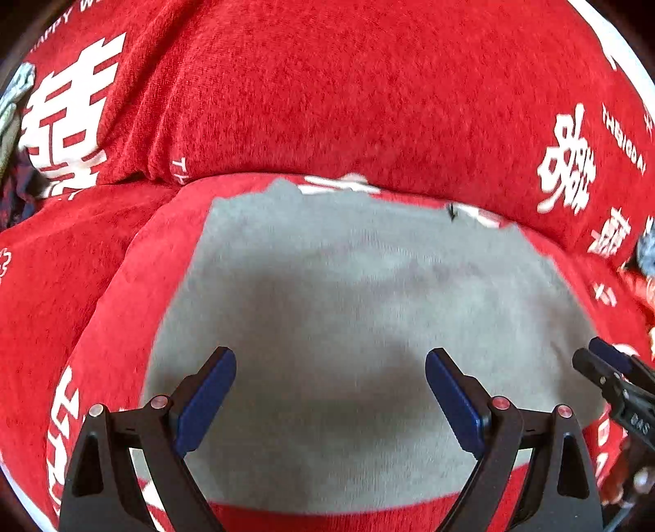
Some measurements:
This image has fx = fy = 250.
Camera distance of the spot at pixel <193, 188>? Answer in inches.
I'd say 11.5 inches.

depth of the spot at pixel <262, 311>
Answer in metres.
0.152 metres, roughly.

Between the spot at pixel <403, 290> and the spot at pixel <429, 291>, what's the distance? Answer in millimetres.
Around 23 millimetres, point to point.

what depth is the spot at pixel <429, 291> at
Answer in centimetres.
It's roughly 18.7 centimetres from the lens.

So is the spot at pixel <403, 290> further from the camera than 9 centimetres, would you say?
Yes

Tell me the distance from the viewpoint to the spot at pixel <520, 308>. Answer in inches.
I'd say 7.5 inches.

